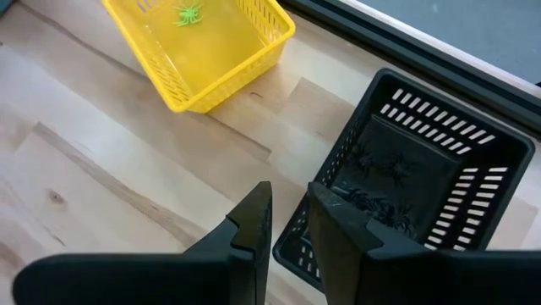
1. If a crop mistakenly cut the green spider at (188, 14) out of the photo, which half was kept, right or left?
Right
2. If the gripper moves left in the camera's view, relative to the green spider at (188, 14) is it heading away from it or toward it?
Toward it
